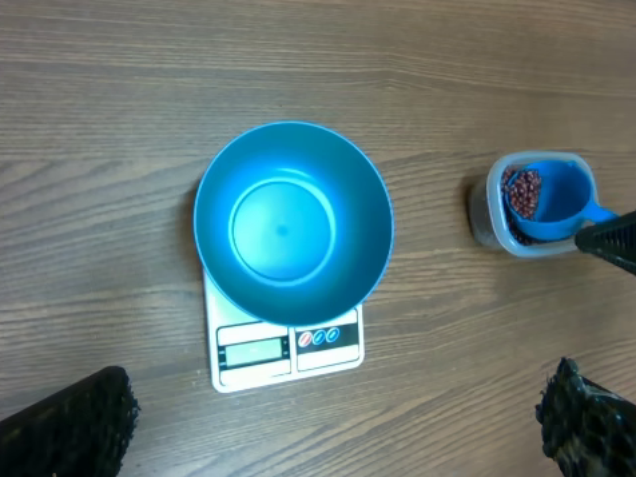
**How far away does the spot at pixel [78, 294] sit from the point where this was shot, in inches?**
15.3 in.

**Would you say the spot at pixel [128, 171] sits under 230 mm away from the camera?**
No.

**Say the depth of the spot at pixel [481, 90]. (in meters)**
0.560 m.

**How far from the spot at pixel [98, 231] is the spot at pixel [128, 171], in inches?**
2.4 in.

